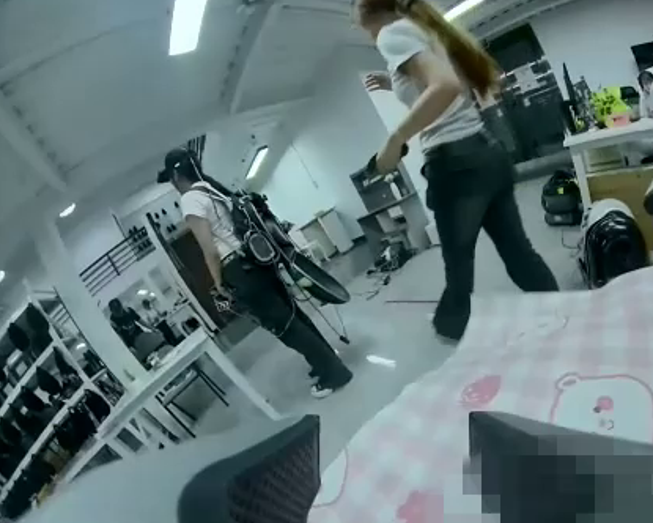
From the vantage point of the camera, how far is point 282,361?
222.9 cm

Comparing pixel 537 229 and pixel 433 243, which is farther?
pixel 433 243

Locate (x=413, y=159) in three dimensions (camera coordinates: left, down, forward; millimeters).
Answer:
(-1081, -1385, 2966)

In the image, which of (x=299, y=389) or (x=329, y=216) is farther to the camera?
(x=329, y=216)

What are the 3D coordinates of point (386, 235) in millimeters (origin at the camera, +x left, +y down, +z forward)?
(-844, -389, 3377)

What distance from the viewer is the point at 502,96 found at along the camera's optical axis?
329.6 cm

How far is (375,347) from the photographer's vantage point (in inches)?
62.87

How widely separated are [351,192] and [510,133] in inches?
131.09

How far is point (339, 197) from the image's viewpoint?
13.336 ft

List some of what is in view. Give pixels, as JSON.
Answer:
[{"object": "cloth", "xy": [623, 363]}]

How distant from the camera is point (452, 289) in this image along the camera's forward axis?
3.211 ft

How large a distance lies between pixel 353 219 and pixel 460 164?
11.207 feet

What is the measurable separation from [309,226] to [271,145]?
1.84 metres

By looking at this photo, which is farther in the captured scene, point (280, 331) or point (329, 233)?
point (329, 233)

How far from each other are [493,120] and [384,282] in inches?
160.02

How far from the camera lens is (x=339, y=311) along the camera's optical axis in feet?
8.50

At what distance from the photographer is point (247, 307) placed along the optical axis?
1259 mm

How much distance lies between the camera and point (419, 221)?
2.92 meters
